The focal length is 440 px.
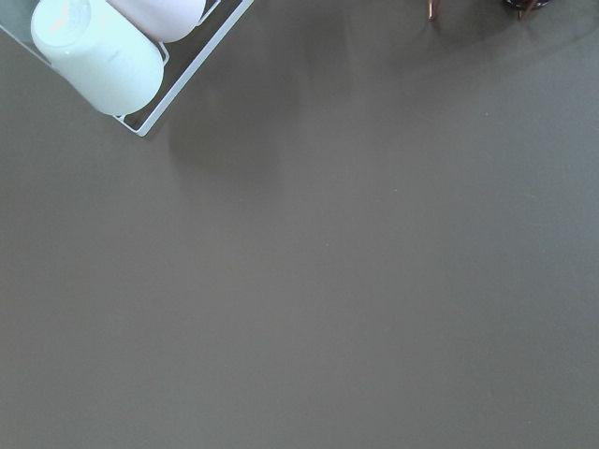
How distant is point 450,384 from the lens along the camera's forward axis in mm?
403

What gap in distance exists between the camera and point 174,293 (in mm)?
439

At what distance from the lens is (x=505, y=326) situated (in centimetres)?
40.5

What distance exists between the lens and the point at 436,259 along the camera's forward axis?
0.418 m

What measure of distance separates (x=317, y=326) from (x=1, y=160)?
1.275 feet

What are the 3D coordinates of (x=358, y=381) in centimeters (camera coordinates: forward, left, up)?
(41.1, -5.6, -14.6)

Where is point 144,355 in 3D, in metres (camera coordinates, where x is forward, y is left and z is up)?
(0.434, 0.155, -0.128)

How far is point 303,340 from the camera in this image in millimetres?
421

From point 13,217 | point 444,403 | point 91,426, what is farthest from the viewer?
point 13,217

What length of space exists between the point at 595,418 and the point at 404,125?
1.054ft

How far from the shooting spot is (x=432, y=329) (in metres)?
0.411

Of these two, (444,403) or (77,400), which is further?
(77,400)

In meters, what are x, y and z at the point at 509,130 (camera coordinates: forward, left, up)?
(0.427, -0.206, 0.095)

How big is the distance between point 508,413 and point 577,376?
0.071 metres

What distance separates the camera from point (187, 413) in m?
0.422

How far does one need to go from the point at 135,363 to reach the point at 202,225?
0.499 ft

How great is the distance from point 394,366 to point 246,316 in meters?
0.149

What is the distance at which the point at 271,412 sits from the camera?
415 mm

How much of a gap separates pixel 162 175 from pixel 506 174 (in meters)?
0.346

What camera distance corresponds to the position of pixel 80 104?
47.5cm

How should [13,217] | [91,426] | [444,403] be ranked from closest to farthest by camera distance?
[444,403], [91,426], [13,217]

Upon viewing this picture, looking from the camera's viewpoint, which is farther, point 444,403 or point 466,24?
point 466,24
